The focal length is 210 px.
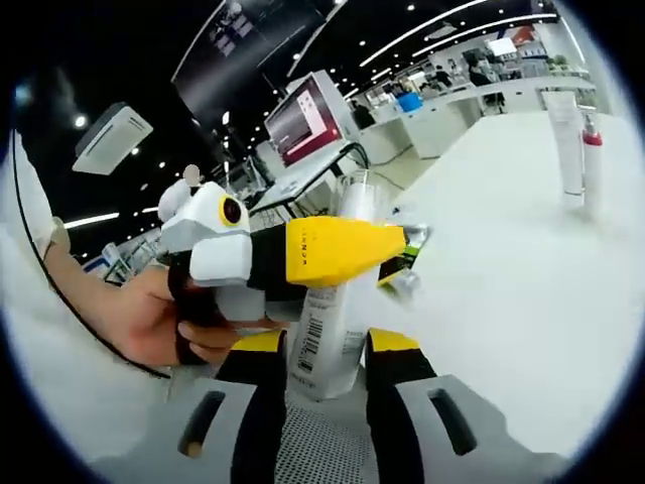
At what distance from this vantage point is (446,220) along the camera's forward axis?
35.5 cm

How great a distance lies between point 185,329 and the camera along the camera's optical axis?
0.118 m

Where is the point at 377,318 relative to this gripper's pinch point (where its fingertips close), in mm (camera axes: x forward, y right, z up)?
(150, 63, -56)

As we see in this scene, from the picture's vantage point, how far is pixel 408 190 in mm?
547

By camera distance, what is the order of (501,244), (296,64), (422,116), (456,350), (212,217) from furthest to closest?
1. (296,64)
2. (422,116)
3. (501,244)
4. (456,350)
5. (212,217)

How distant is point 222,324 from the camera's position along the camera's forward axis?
0.421ft

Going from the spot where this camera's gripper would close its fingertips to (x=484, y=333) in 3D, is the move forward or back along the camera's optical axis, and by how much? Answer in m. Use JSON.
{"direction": "forward", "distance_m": 0.037}

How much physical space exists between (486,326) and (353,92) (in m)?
5.784

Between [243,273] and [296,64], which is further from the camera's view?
[296,64]

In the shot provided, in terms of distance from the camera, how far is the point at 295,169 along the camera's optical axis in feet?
2.148

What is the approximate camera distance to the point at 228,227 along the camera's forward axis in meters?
0.153

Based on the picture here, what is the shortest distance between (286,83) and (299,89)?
464.6 centimetres

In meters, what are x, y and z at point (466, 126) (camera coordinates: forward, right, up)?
(2.108, 1.908, 1.501)

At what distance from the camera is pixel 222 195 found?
0.515 ft

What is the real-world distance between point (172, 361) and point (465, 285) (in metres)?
0.327

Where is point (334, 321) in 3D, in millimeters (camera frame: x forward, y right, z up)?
(90, 4, -37)

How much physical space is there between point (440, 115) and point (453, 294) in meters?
2.770

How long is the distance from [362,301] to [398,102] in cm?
335.3

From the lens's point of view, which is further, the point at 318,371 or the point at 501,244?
the point at 501,244

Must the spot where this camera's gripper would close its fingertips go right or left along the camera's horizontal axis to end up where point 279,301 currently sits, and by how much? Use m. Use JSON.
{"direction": "left", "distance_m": 0.040}

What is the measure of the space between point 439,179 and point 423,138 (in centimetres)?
261.6

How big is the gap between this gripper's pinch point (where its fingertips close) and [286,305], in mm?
38

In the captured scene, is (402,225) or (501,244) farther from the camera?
(402,225)

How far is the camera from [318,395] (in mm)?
81

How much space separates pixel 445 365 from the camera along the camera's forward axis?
166 mm

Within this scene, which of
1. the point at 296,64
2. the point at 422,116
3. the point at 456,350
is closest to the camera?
the point at 456,350

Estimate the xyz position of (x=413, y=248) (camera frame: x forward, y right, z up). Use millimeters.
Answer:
(346, 154, -18)
